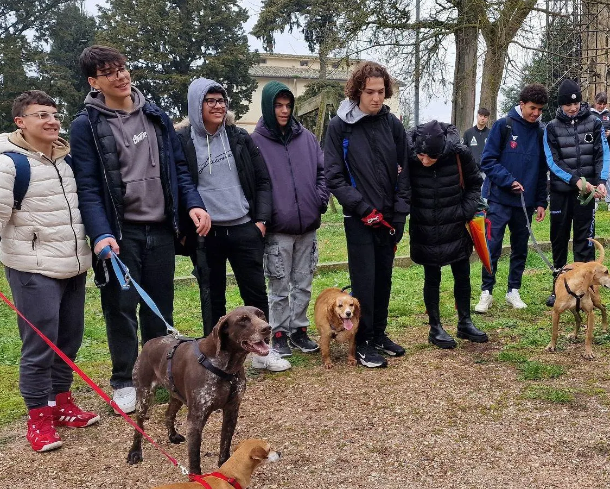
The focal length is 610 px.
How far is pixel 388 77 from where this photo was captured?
481 cm

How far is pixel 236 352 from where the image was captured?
320cm

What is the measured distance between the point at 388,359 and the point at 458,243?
1.19 meters

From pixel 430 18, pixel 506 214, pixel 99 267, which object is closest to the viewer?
pixel 99 267

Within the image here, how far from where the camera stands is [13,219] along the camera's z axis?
3822 mm

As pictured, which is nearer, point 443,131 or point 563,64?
point 443,131

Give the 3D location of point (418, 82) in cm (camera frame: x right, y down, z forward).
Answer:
(308, -435, 1652)

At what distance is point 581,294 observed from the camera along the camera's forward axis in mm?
5003

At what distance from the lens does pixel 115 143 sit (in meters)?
4.08

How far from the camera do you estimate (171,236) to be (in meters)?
4.40

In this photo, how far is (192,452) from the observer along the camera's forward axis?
3.21 m

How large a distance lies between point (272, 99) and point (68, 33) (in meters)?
48.3

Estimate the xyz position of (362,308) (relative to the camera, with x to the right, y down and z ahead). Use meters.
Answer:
(0.49, 0.55, 5.09)

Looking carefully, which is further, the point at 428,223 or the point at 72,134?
the point at 428,223

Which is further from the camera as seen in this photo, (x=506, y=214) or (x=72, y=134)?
(x=506, y=214)

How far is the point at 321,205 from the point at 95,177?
187cm

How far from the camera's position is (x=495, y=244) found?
21.9ft

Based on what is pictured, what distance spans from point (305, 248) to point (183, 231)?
1.20 m

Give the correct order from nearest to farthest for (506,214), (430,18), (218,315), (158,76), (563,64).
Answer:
(218,315) < (506,214) < (430,18) < (563,64) < (158,76)

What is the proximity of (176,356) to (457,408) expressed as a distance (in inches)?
75.9

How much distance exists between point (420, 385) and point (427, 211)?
1541mm

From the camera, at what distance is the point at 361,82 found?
487 cm

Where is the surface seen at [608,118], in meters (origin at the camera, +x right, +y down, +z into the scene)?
(5.58, -2.32, 10.96)
